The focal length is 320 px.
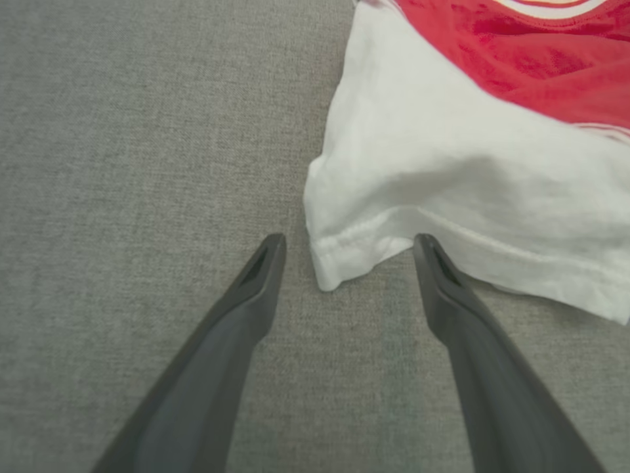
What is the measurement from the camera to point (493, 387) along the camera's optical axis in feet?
0.20

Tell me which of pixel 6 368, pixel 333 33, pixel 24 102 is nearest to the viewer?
pixel 6 368

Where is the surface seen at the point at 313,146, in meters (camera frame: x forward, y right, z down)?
(0.133, -0.001, -0.038)

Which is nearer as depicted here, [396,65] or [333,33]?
[396,65]

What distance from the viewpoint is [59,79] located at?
13.4cm

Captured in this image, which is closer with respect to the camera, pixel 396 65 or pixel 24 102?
pixel 396 65

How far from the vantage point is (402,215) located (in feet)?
0.35

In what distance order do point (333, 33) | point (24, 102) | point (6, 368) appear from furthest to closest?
point (333, 33), point (24, 102), point (6, 368)

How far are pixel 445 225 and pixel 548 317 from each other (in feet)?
0.20

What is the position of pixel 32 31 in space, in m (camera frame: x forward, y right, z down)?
(0.145, -0.130, -0.094)

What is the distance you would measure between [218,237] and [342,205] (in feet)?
0.16

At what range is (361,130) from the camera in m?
0.10

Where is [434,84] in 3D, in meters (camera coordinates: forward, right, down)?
(0.095, 0.037, -0.048)

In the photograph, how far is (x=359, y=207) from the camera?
97mm

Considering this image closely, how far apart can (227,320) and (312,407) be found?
0.159 ft

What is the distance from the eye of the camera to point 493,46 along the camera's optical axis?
17.2cm

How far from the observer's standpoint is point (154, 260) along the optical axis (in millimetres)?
111

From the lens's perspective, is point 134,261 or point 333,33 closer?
point 134,261

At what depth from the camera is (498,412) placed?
57 millimetres

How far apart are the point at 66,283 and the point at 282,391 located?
0.08 m

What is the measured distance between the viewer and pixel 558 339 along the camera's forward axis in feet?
0.38

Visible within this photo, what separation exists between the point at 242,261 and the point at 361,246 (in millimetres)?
42

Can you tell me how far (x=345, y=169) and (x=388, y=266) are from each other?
0.04 metres
